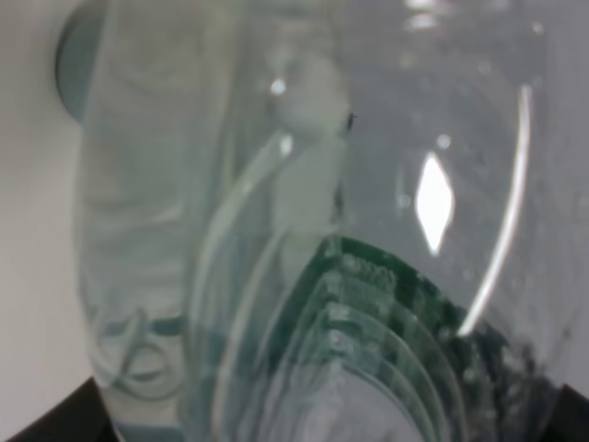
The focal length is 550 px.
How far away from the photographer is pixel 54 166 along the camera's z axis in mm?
269

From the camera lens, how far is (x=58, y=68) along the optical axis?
0.262 m

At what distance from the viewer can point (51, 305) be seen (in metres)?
0.275

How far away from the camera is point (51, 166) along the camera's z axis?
267 millimetres

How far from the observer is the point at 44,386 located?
10.88 inches

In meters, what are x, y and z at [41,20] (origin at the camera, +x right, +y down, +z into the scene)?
(-0.111, -0.090, 0.248)

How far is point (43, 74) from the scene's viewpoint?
25.6 cm

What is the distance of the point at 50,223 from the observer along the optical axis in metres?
0.268

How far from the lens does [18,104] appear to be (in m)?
0.246

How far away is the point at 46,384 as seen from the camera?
0.911 feet

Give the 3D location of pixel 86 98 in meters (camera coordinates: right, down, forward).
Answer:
(-0.103, -0.063, 0.280)
